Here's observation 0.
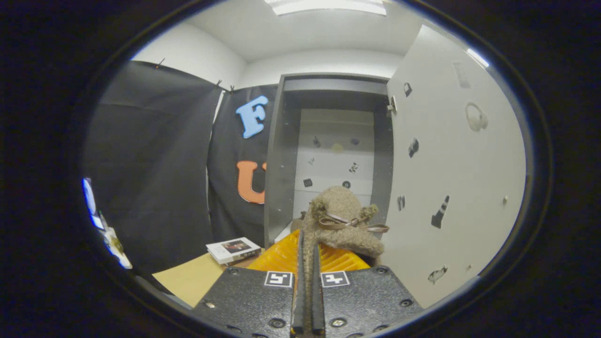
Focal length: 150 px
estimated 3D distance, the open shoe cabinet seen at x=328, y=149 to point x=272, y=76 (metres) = 1.178
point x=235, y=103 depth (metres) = 1.079
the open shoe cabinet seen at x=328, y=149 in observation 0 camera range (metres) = 0.683
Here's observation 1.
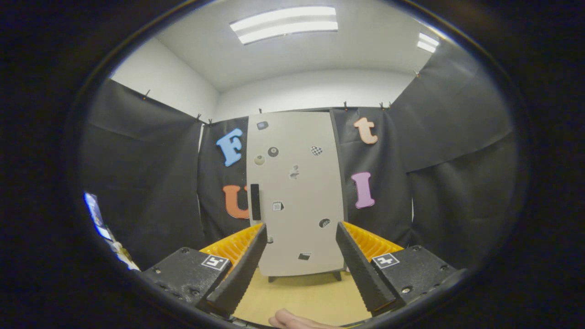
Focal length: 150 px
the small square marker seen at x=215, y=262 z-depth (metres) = 0.060
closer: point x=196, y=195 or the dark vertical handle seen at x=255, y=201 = dark vertical handle seen at x=255, y=201
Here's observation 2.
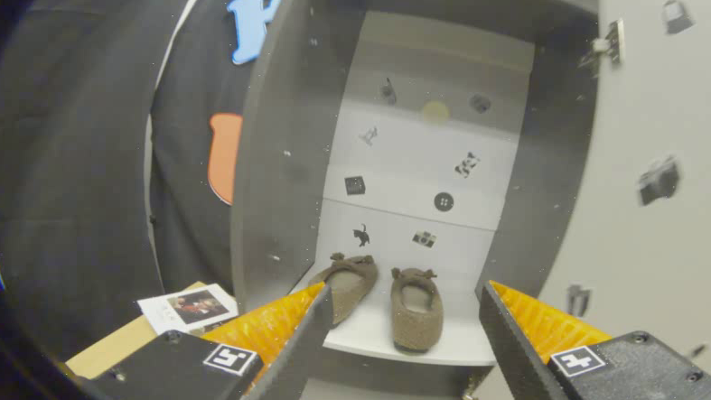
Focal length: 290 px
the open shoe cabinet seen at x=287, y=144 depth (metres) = 0.368
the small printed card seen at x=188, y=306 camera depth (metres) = 0.622
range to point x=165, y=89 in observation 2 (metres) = 0.861
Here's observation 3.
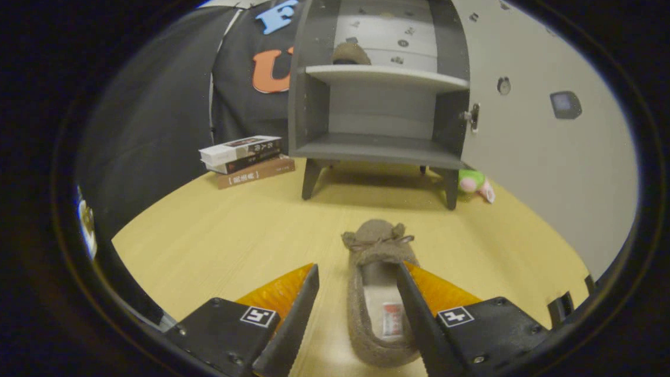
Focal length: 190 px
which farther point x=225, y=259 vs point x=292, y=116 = point x=292, y=116
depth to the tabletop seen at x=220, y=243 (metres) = 0.274
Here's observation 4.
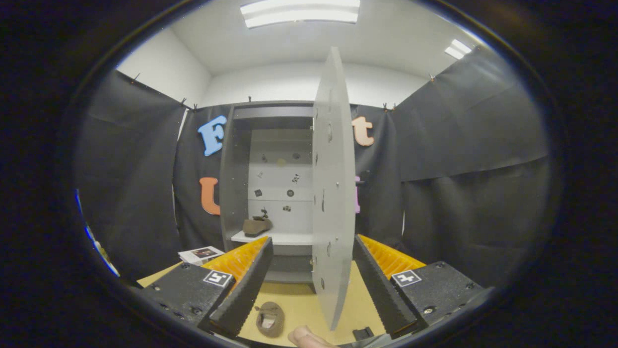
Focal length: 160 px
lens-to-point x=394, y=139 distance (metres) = 0.986
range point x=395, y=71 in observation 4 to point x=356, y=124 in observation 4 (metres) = 1.122
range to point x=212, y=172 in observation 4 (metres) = 0.886
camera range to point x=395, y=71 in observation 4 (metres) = 1.158
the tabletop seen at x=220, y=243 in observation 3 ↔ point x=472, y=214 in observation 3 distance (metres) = 0.503
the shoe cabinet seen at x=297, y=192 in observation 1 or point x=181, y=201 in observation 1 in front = shoe cabinet seen at x=297, y=192 in observation 1
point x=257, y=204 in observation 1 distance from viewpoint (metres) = 0.546
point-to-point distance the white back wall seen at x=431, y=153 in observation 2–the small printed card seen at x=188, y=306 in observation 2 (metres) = 0.740
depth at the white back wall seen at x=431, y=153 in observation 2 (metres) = 0.536
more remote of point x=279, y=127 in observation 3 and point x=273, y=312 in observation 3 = point x=279, y=127 in observation 3
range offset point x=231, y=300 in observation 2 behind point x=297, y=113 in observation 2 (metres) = 0.354
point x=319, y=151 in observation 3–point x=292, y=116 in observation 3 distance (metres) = 0.089
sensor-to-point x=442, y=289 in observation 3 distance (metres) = 0.087
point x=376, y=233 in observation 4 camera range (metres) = 0.879
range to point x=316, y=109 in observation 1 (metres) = 0.651
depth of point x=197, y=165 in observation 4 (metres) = 0.876
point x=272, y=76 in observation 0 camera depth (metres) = 1.193
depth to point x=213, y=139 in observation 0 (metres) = 1.046
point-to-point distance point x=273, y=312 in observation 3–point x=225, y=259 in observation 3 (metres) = 0.232
